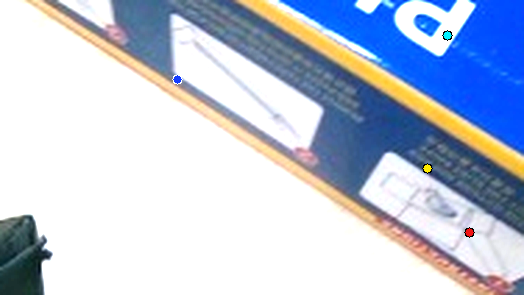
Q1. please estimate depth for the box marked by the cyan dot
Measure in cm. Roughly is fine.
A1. 11

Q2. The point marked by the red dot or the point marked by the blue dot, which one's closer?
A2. point marked by the red dot

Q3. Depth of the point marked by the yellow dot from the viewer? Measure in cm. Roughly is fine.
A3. 12

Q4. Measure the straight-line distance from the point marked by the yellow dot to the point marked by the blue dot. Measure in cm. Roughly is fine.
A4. 6

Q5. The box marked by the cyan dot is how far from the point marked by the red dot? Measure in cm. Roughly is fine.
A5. 4

